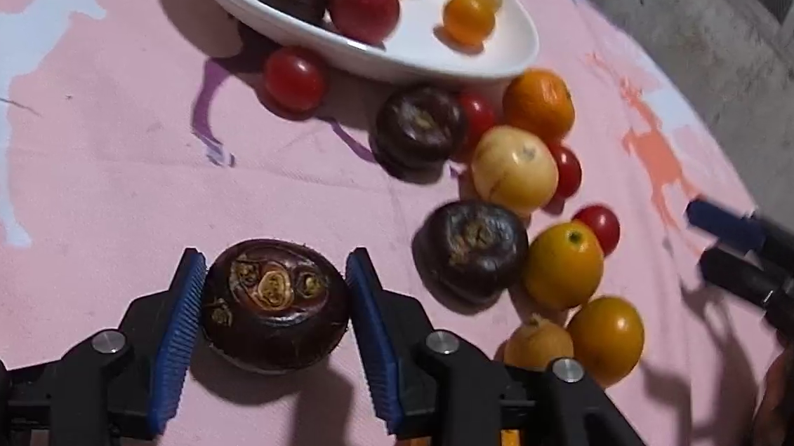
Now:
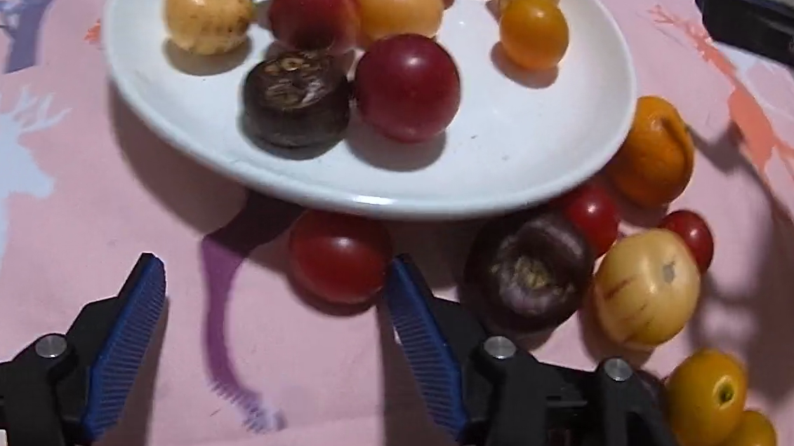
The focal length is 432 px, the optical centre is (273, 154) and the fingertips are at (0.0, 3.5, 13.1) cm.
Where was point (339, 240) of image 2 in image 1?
[298, 63]
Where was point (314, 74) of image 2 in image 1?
out of view
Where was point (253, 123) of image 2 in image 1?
out of view
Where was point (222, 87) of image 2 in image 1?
out of view
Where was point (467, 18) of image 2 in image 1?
[425, 8]
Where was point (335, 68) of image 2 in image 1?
out of view
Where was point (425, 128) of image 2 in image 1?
[371, 33]
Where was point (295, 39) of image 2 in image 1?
out of view
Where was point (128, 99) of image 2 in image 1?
out of view
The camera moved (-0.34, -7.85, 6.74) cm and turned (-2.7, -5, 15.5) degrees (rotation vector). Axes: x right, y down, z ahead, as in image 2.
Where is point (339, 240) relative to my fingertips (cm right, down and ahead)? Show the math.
In image 1: (298, 63)
Lens distortion: small
Without the rotation = (298, 63) rotated by (2.7, 5, -15.5) degrees = (308, 33)
Shift in y = 33 - 240 = -207 px
Pixels from centre = 33 - 154 = -121 px
Depth = (focal length * move down - pixels from centre * move ahead) / shift = (432 * (-7.85) - (-121) * 6.74) / (-207) = (-3391.2 - (-815.54)) / (-207) = -2575.66 / (-207) = 12.4 cm
Right of the camera = (x - centre x) * depth / focal length = (339 - 273) * 12.4 / 432 = 1.9 cm
Down from the camera = (y - centre y) * depth / focal length = (240 - 154) * 12.4 / 432 = 2.5 cm
Offset = (right, down, depth) - fingertips = (1.9, 2.5, 12.4) - (0.0, 3.5, 13.1) = (1.9, -1.0, -0.7) cm
Would closing now pinch that exact spot? maybe
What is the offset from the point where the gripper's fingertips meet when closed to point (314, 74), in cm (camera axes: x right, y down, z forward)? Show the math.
In image 1: out of view, so can't triangulate
Estimated depth ≈ 14.7 cm
Right of the camera = (x - centre x) * depth / focal length = (314 - 273) * 14.7 / 432 = 1.4 cm
Down from the camera = (y - centre y) * depth / focal length = (74 - 154) * 14.7 / 432 = -2.7 cm
Offset = (right, down, depth) - fingertips = (1.4, -2.7, 14.7) - (0.0, 3.5, 13.1) = (1.4, -6.2, 1.6) cm
Would closing now pinch that exact spot? no
